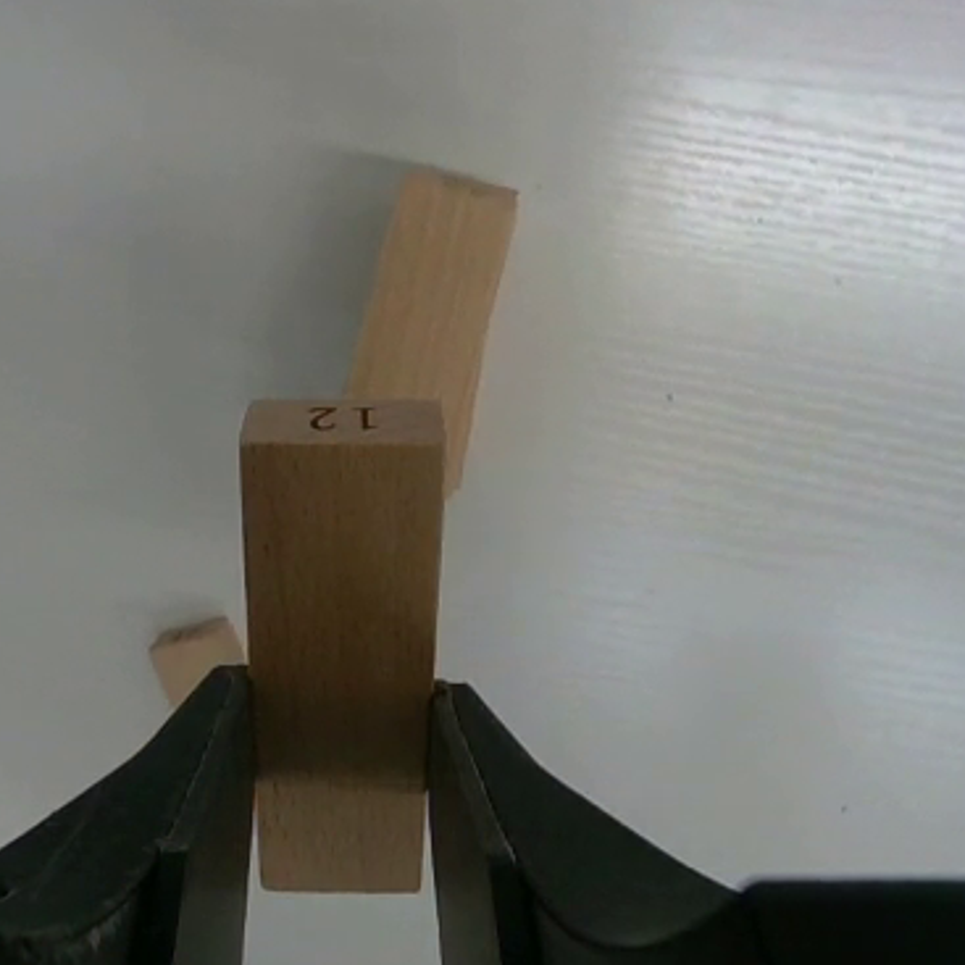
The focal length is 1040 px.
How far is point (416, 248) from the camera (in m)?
0.22
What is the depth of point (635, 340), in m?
0.28
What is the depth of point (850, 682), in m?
0.31
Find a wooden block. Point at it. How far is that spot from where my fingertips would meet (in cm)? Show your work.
Where the fingertips would meet: pixel (335, 694), depth ≈ 14.9 cm
Wooden block: pixel (340, 471), depth ≈ 12.6 cm
Forward = object depth − fingertip depth = 12.6 − 14.9 = -2.3 cm
Right of the fingertips ≈ 0.1 cm
Down from the fingertips ≈ -3.0 cm
Distance = √(forward² + right² + down²) = √((-2.3)² + 0.1² + (-3.0)²) = 3.8 cm
